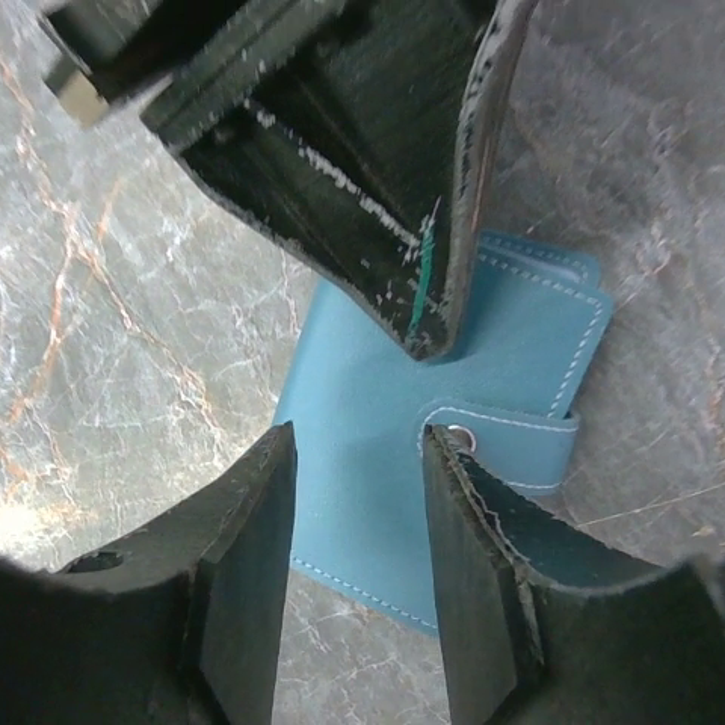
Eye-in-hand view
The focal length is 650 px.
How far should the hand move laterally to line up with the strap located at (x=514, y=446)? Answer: Something like 4.0 centimeters to the right.
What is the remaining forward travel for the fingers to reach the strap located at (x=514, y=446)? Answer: Around 1.0 centimeters forward.
